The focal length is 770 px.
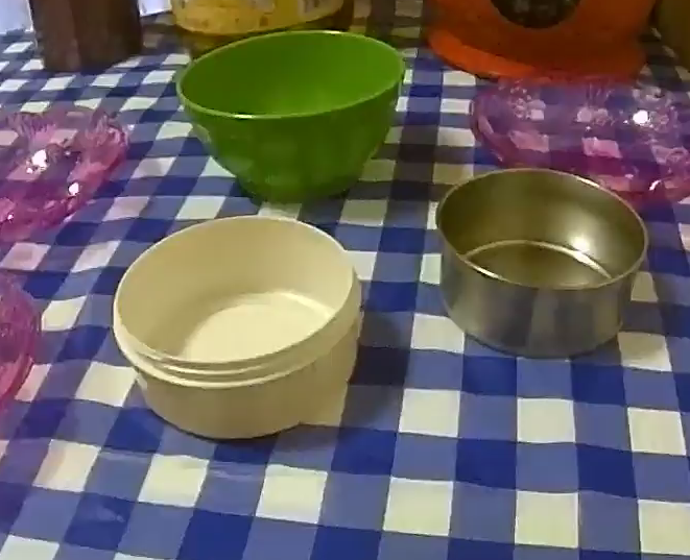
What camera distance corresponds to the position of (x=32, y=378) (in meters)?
0.392

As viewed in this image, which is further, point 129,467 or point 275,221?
point 275,221

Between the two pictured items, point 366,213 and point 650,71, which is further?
point 650,71

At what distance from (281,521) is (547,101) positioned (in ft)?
1.273

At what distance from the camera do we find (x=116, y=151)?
583 millimetres

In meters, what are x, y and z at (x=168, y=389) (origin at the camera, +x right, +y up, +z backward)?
(-0.077, -0.047, -0.335)

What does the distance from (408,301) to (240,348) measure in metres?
0.095

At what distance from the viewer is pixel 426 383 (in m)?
0.375

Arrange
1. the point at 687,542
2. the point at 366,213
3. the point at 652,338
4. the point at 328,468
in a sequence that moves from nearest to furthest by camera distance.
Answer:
1. the point at 687,542
2. the point at 328,468
3. the point at 652,338
4. the point at 366,213

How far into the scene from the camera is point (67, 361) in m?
0.400

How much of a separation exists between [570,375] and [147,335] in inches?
8.33

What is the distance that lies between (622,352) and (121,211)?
0.335 m

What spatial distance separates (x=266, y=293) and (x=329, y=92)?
19.8 centimetres

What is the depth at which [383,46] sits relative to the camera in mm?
521

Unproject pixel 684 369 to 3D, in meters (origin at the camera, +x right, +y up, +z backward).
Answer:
(0.175, -0.041, -0.375)

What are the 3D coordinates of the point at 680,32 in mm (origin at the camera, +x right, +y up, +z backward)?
(341, 262, -722)

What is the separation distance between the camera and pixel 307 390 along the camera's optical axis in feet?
1.125

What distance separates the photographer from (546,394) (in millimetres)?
364

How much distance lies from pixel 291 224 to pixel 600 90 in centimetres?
29.9

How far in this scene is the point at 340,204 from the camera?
0.506 meters

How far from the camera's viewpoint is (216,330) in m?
0.410

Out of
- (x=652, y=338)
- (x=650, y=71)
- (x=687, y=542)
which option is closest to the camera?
(x=687, y=542)

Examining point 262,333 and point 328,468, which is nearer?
point 328,468
